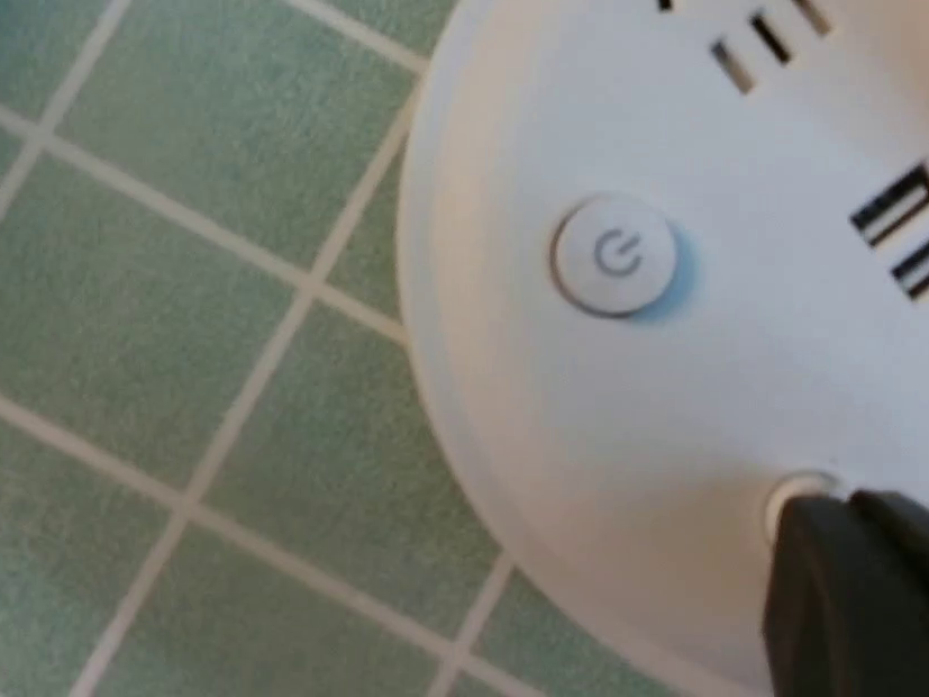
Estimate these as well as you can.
Jaw opening for the power-symbol button seen at (x=618, y=254)? 1.4 cm
What depth does the camera see the power-symbol button seen at (x=618, y=254) at? 12.0 cm
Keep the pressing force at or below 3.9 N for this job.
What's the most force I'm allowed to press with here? 3.9 N
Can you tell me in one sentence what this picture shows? A close-up, tilted view of a white, rounded device with a power button and dark slots, resting on green tiles with pale grout lines, with a dark gripper part at the lower right.
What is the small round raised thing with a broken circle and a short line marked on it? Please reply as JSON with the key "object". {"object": "power button"}
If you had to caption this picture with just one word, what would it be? Appliance
